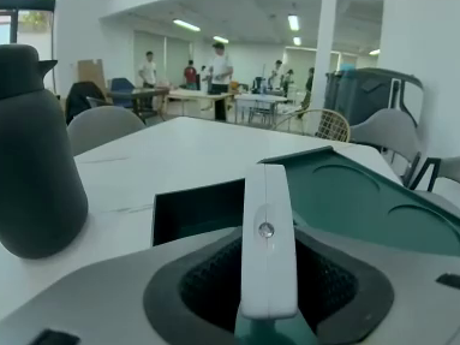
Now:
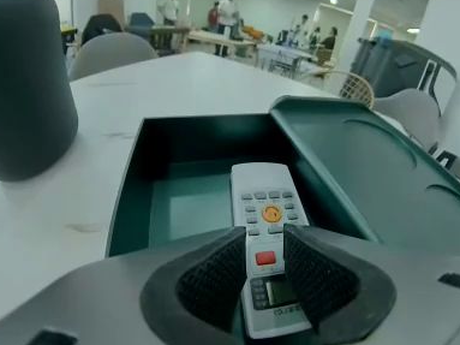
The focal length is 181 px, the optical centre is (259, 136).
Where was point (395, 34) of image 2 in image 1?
[358, 61]
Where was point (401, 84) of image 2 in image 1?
[373, 107]
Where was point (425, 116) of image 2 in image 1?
[402, 130]
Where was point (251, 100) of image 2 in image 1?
[241, 159]
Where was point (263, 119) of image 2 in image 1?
moved
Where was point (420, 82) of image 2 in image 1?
[390, 100]
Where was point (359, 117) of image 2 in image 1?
[328, 162]
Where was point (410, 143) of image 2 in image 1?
[373, 174]
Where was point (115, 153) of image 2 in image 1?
[128, 227]
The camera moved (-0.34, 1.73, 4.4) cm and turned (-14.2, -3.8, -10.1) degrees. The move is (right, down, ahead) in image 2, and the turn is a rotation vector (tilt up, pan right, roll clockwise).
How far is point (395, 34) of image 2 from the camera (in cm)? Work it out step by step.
Match in image 1: (358, 61)
Lens distortion: too large to triangulate
Depth ≈ 496.9 cm
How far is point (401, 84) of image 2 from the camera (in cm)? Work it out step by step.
Match in image 1: (373, 107)
Lens distortion: too large to triangulate
Depth ≈ 104.4 cm
